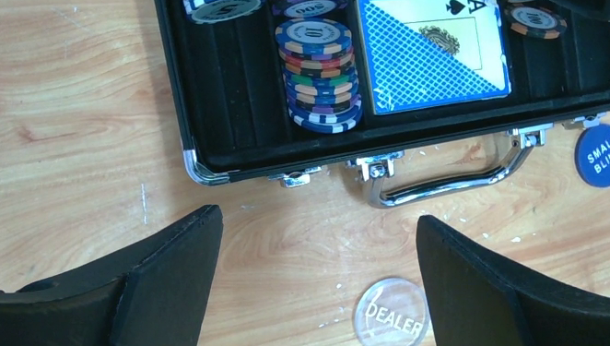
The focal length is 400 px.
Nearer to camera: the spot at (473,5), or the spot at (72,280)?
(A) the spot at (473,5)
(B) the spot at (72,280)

B

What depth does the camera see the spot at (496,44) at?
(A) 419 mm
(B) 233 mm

B

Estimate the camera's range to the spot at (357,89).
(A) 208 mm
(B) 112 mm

A

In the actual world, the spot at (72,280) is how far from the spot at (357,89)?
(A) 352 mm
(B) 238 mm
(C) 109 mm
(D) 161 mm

D

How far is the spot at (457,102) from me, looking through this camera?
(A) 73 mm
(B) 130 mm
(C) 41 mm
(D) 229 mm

D

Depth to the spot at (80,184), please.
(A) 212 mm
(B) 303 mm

A

